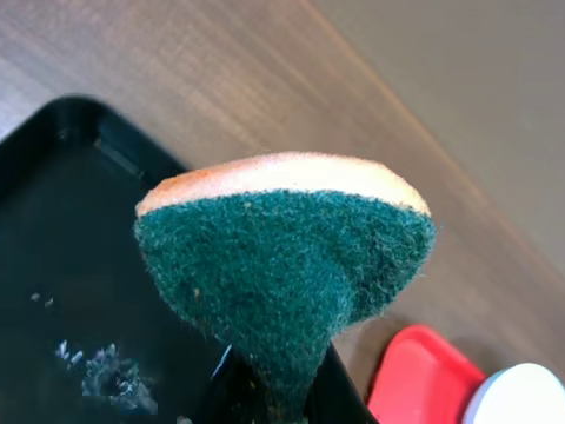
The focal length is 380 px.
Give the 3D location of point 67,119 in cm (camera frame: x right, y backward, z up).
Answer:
(-12.5, -22.4, 5.4)

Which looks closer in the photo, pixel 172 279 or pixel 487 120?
pixel 172 279

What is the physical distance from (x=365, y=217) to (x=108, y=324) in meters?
0.216

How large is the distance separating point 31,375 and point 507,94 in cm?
46.1

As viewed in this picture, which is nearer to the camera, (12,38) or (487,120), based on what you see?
(12,38)

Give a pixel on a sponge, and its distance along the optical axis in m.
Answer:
(290,259), 0.066 m

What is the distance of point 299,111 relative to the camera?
13.97 inches

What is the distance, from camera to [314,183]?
2.44 inches

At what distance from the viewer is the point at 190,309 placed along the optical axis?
73mm

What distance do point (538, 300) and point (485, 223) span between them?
0.139 m

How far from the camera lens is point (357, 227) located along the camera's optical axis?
2.54 inches

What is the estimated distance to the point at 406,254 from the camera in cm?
6.9

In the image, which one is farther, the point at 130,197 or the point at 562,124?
the point at 562,124

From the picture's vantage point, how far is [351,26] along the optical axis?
0.403m

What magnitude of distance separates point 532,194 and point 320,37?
32.6 cm

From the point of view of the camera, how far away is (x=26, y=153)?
215 millimetres

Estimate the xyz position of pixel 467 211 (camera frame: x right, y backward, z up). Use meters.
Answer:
(0.227, -0.461, 0.001)

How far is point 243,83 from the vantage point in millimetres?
329
